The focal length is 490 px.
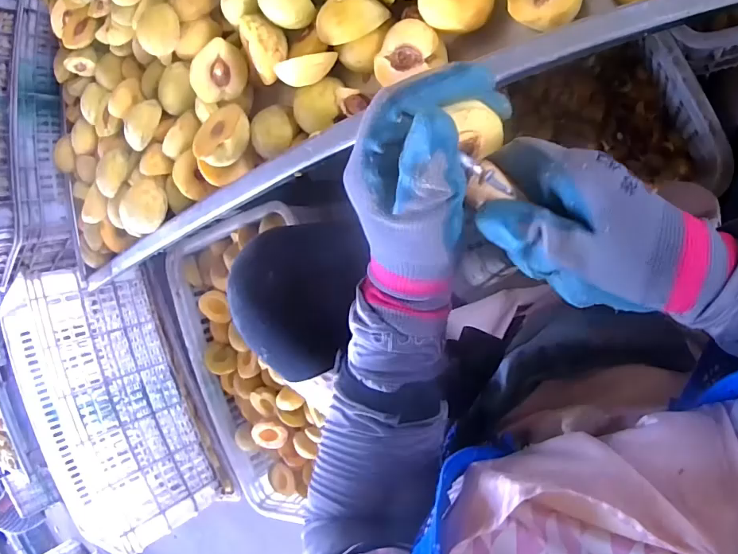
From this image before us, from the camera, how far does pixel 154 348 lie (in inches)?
36.18

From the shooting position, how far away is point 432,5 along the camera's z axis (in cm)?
33.2

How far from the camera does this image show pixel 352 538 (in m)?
0.304

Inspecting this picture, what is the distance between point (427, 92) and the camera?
0.227 m

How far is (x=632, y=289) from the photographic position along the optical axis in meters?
0.203

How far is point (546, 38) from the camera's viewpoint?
0.298m

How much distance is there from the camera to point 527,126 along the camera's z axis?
0.659 meters

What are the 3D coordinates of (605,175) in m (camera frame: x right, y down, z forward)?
(0.107, -0.047, 0.202)

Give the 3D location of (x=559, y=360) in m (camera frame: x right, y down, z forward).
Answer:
(0.144, 0.067, 0.353)

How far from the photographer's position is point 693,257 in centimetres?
19.0

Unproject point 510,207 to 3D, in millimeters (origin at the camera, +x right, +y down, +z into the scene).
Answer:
(69, -34, 230)

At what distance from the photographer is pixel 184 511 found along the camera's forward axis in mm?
808
